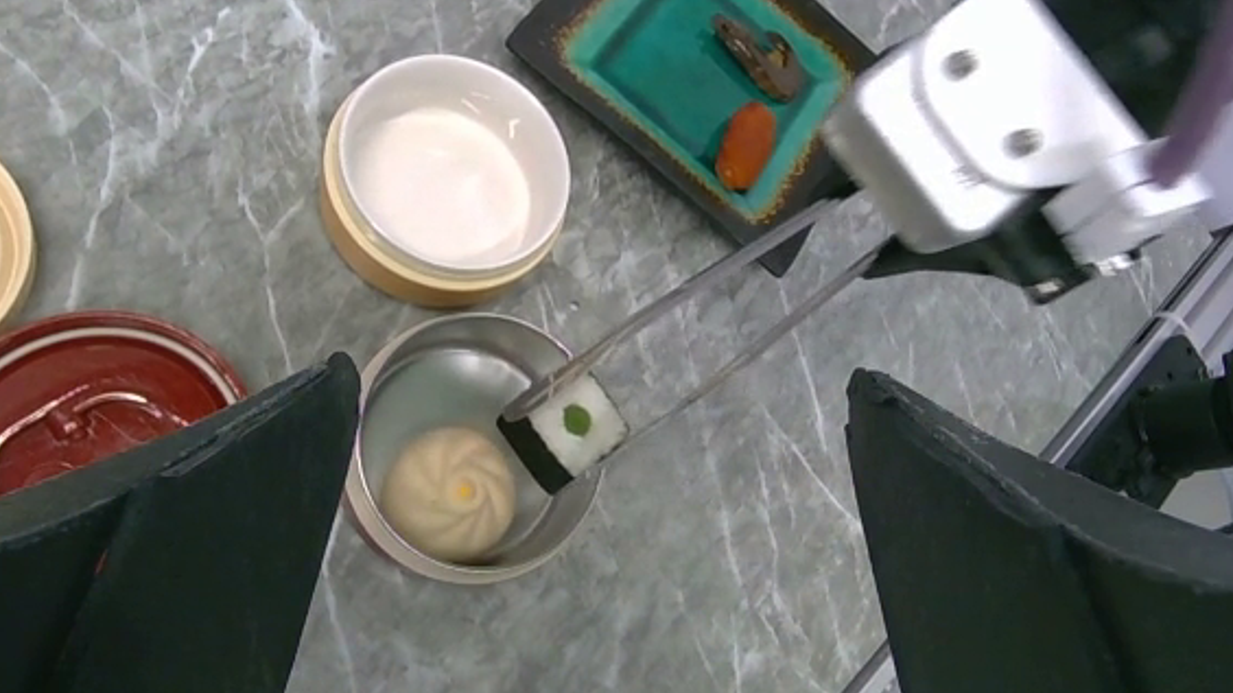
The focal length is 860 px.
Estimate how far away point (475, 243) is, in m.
0.423
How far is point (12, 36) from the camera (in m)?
0.379
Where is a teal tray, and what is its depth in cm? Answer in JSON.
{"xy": [619, 36], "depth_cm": 51.7}
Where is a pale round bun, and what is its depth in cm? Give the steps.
Position in the image: (449, 486)
Opposite edges: (418, 550), (486, 437)
Apparent size = sqrt((486 - 418)^2 + (550 - 437)^2) = 132 px
True size ≈ 5.4 cm
Depth = focal length * true size / apparent size = 860 * 5.4 / 132 = 35.2 cm
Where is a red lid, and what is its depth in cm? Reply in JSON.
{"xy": [60, 396], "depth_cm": 33.9}
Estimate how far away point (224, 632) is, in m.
0.103
